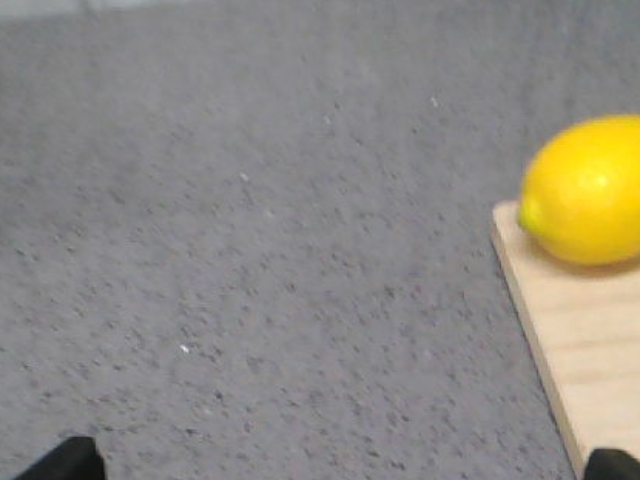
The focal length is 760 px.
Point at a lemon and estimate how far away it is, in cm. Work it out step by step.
Position in the image: (613, 187)
Edges: (610, 116), (610, 263)
Size in the image = 263 - 116 = 147 px
Real size ~ 6.5 cm
Depth = focal length * real size / size in the image = 760 * 6.5 / 147 = 33.6 cm
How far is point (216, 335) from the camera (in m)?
0.372
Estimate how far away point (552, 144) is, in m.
0.341
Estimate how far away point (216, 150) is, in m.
0.478
